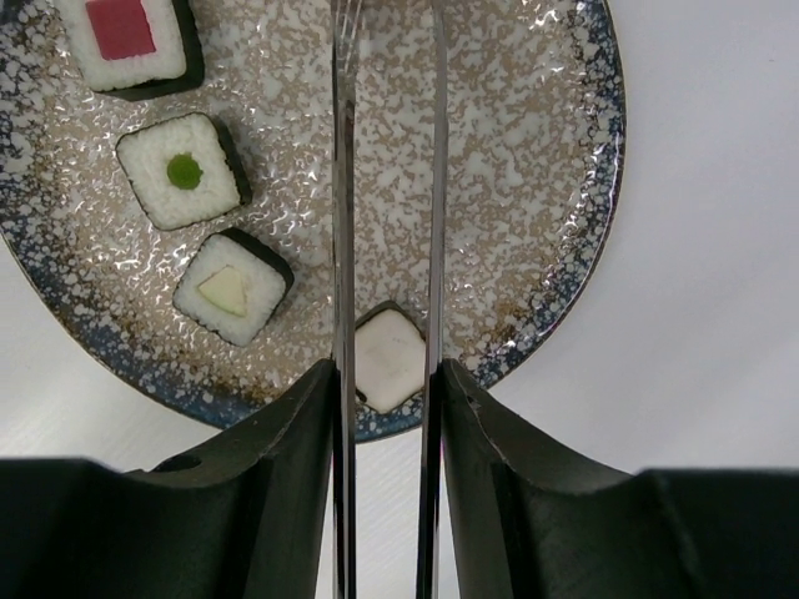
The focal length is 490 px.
Rotate the picture 90 degrees clockwise: which edge, top or bottom, is the red-centred sushi roll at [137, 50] now closer to? -> top
Should someone behind the camera, looking the same way, grab the red-centred sushi roll with their left or right hand if they want to reach across their body? -> right
Suppose the speckled plate at [537, 90] and a cup placed at the exact middle of the image trade positions. Which way does the cup travel, right or left? -> right
